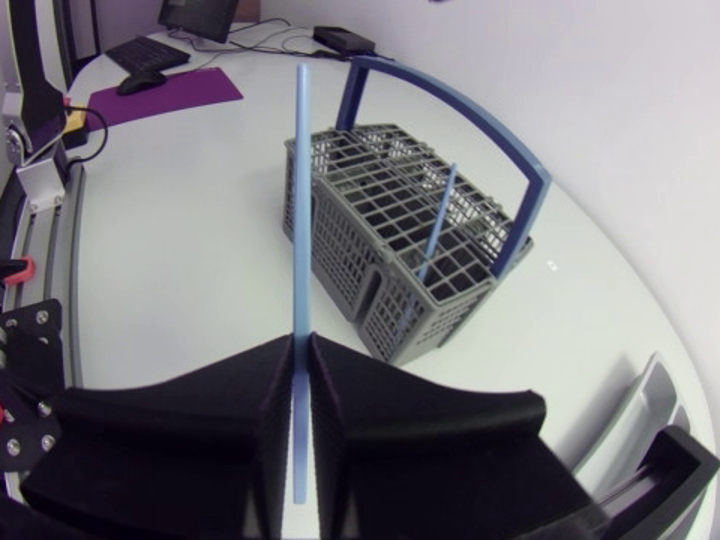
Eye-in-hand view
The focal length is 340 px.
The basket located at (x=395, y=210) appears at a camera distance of 27.8 centimeters.
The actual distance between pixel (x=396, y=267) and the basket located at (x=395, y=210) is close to 6.3 centimeters.
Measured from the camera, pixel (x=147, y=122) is 50.8 centimeters away.
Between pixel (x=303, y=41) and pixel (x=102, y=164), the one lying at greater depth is pixel (x=303, y=41).
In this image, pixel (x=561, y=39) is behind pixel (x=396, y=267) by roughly 27.3 centimeters.
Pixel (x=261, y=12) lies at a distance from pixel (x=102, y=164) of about 199.3 centimeters.
